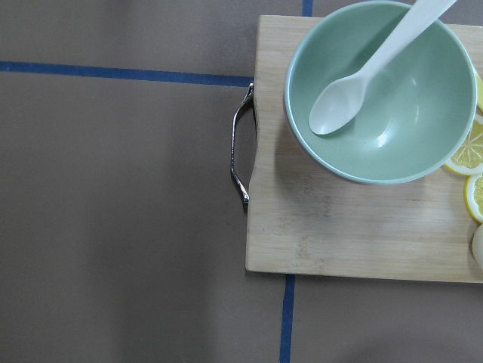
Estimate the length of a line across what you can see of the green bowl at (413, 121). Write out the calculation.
Real span: about 13.6 cm
Edges: (296, 51), (465, 136)
Span in pixels = sqrt((465 - 296)^2 + (136 - 51)^2) = 189 px
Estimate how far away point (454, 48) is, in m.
0.256
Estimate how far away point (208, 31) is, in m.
0.342
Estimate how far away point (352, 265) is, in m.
0.320
